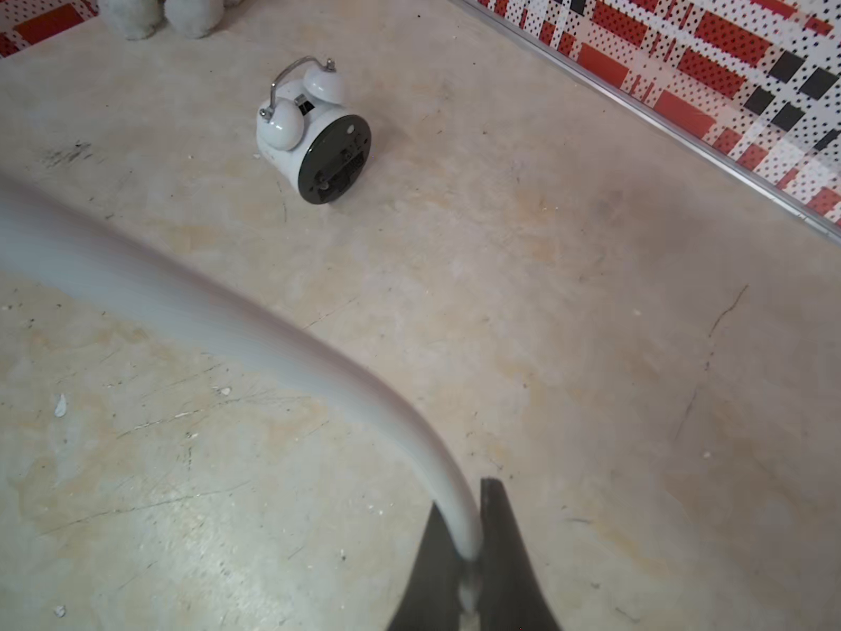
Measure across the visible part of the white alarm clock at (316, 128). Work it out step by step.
True span ≈ 7.4 cm
Edge pixels: (265, 157), (349, 111)
Apparent span = √((349 - 265)² + (157 - 111)²) = 96 px
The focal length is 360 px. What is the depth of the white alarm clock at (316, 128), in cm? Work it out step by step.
Depth = focal length · true span / apparent span = 360 · 7.4 / 96 = 27.8 cm
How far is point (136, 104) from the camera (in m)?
0.381
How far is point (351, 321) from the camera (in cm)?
29.5
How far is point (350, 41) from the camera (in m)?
0.432
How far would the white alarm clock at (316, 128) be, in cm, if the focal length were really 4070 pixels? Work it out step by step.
Depth = focal length · true span / apparent span = 4070 · 7.4 / 96 = 313.7 cm
